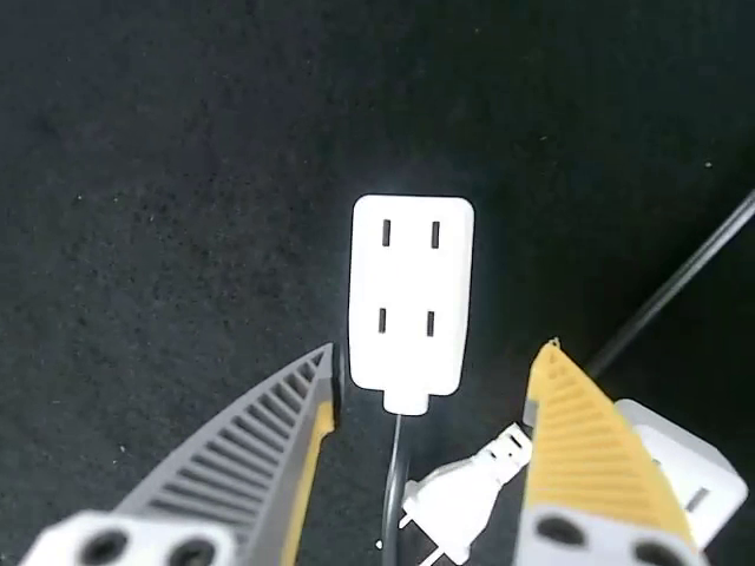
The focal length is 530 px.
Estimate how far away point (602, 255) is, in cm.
14.7
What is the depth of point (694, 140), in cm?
14.0
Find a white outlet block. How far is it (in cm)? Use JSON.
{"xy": [418, 277], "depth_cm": 13.2}
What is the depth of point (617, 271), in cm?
14.7
